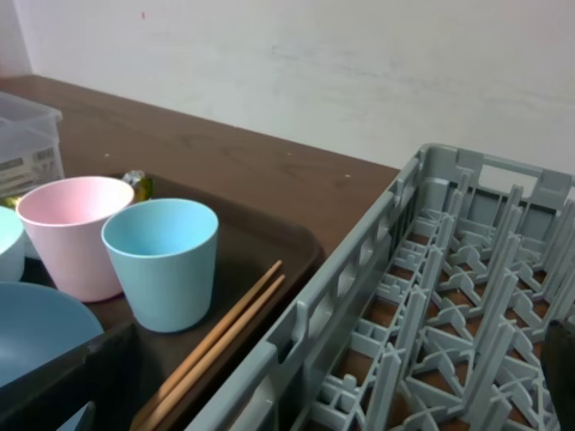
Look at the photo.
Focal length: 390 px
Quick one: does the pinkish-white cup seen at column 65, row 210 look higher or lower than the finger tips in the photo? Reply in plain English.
The pinkish-white cup seen at column 65, row 210 is higher in the photo.
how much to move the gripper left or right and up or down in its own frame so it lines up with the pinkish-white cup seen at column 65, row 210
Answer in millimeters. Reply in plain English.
The gripper should go 229mm to the left and 56mm down.
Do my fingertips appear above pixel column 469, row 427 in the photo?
Yes.
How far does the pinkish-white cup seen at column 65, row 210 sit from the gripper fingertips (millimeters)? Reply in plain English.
The pinkish-white cup seen at column 65, row 210 is 318mm away.
